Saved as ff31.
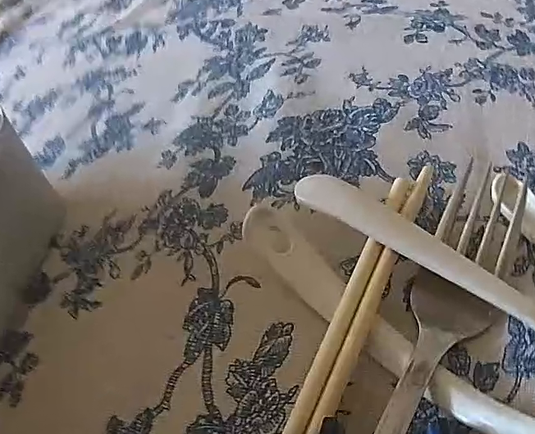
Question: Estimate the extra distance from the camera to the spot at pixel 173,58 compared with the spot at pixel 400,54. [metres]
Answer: The offset in depth of the spot at pixel 173,58 relative to the spot at pixel 400,54 is 0.048 m.

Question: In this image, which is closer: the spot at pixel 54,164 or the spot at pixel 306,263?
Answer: Between the spot at pixel 54,164 and the spot at pixel 306,263, the one that comes first in depth is the spot at pixel 306,263.

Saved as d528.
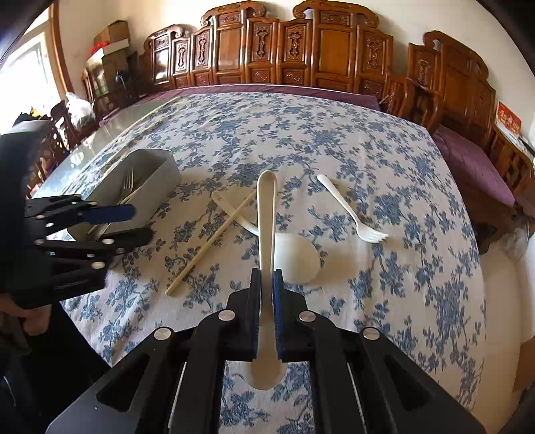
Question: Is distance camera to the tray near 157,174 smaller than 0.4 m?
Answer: Yes.

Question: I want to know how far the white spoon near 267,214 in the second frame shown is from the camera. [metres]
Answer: The distance from the camera to the white spoon near 267,214 in the second frame shown is 0.142 m.

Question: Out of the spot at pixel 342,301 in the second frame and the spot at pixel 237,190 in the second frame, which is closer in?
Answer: Of the spot at pixel 342,301 in the second frame and the spot at pixel 237,190 in the second frame, the camera is closer to the spot at pixel 342,301 in the second frame.

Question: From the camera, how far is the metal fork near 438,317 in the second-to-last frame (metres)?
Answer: The camera sees the metal fork near 438,317 in the second-to-last frame at a depth of 0.137 m.

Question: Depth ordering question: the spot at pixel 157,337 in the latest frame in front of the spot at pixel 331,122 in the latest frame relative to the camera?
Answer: Yes.

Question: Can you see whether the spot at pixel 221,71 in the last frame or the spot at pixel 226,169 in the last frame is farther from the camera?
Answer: Of the spot at pixel 221,71 in the last frame and the spot at pixel 226,169 in the last frame, the more remote from the camera is the spot at pixel 221,71 in the last frame.

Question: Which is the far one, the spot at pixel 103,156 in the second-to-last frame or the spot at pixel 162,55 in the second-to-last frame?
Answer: Of the two, the spot at pixel 103,156 in the second-to-last frame and the spot at pixel 162,55 in the second-to-last frame, the farther is the spot at pixel 162,55 in the second-to-last frame.

